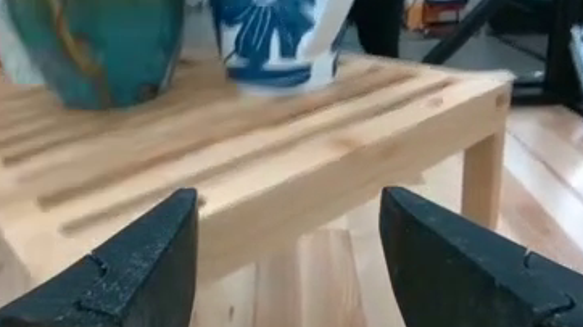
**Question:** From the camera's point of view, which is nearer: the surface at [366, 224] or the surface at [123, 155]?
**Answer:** The surface at [123, 155] is the nearer one.

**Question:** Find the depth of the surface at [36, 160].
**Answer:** It's roughly 21.9 centimetres from the lens.

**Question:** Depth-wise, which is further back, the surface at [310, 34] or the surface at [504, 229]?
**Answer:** The surface at [504, 229] is more distant.

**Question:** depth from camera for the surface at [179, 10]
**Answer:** Estimated at 28.2 centimetres.

